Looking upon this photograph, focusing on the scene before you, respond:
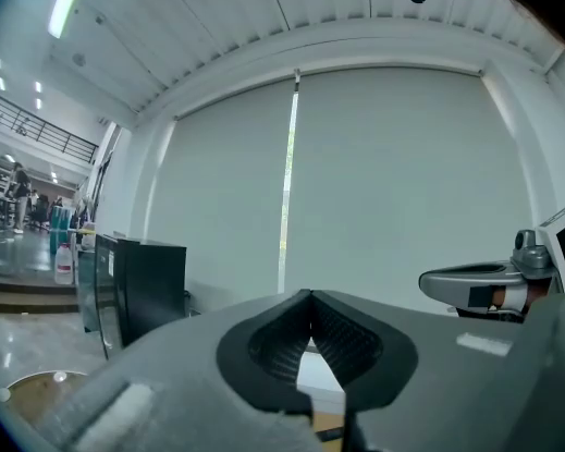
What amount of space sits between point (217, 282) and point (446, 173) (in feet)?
5.516

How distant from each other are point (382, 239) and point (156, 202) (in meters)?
2.204

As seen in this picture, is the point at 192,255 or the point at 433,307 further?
the point at 192,255

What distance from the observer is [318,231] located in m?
0.923

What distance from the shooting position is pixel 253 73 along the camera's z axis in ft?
3.932

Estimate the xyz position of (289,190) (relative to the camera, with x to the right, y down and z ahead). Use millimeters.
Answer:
(39, -228, 1026)

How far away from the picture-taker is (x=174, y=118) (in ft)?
5.930

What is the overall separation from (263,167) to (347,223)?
69.4 cm

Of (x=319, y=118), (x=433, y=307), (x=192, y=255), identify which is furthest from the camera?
(x=192, y=255)

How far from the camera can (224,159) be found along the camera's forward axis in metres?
1.299

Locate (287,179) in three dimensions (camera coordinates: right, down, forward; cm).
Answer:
(3.2, -30.4, 103.7)

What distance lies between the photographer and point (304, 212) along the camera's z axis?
969 mm

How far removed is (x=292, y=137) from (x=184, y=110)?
1683mm

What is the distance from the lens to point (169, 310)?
29.91 inches

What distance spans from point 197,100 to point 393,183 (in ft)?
7.197

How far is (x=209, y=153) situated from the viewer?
139.9cm

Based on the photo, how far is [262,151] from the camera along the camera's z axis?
1.150 m

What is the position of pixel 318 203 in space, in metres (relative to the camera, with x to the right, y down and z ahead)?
(0.210, -0.134, 0.942)

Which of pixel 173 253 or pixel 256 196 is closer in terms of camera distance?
pixel 173 253

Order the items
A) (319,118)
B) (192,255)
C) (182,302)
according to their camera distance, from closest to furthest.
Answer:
(182,302) → (319,118) → (192,255)

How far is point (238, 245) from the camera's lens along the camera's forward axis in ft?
3.684

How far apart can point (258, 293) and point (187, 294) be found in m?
0.628

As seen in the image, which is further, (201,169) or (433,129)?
(201,169)
